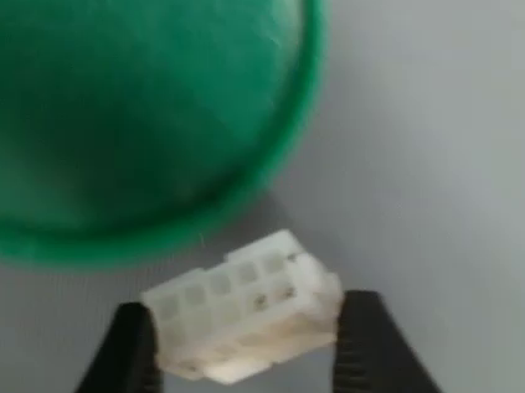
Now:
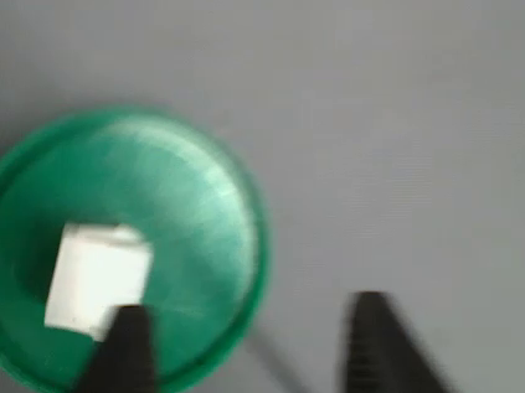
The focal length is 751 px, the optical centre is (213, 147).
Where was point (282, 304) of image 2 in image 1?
[320, 105]
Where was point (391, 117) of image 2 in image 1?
out of view
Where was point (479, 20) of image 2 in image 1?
out of view
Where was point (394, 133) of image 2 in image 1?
out of view
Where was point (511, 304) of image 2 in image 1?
out of view
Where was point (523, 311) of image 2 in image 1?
out of view
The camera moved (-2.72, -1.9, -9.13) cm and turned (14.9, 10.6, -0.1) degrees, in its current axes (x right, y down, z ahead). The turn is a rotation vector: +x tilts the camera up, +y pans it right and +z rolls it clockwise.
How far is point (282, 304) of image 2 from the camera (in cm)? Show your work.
Match in image 1: (320, 105)
Lens distortion: small
Corrected for the turn = (320, 105) rotated by (-14.9, -10.6, 0.1) degrees = (180, 303)
Disparity in x = 180 - 282 = -102 px
Pixels from centre = 180 - 213 = -33 px
Depth = (focal length * move right - pixels from centre * move ahead) / disparity = (751 * (-2.72) - (-33) * (-9.13)) / (-102) = (-2042.72 - 301.29) / (-102) = -2344.01 / (-102) = 23.0 cm
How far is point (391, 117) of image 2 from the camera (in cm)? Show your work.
Match in image 1: out of view, so can't triangulate
Depth ≈ 22.5 cm
